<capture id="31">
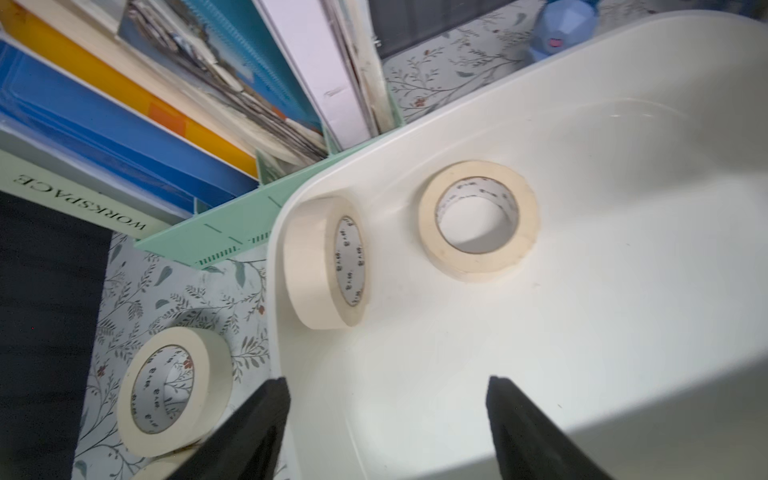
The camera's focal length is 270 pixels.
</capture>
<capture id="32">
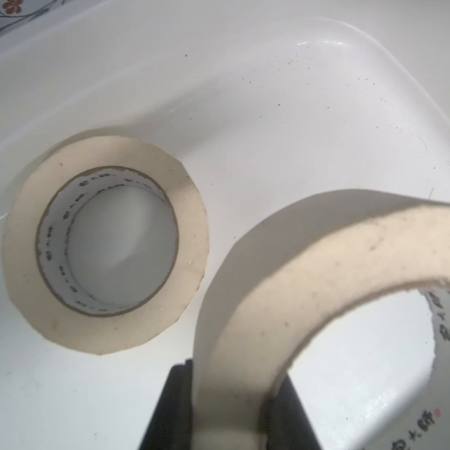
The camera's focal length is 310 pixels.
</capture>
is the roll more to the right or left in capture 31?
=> left
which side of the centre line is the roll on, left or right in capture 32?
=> left
